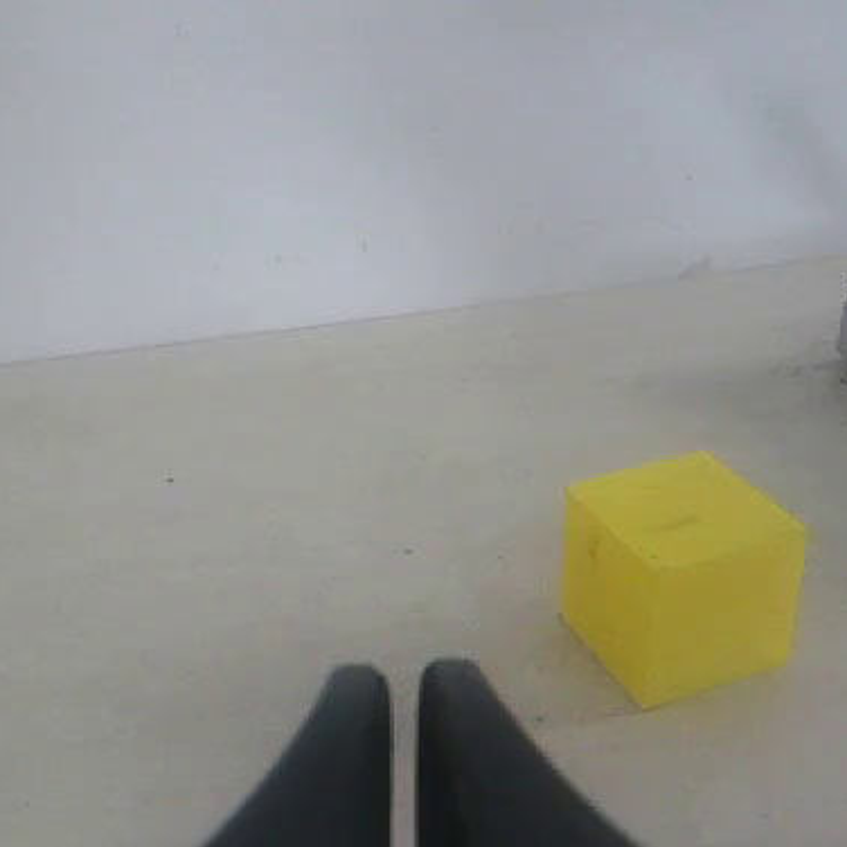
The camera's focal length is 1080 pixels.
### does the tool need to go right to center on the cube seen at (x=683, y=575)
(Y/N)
Y.

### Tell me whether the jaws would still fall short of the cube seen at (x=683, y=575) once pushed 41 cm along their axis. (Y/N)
N.

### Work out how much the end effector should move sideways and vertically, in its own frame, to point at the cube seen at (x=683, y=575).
10.0 cm right, 8.3 cm down.

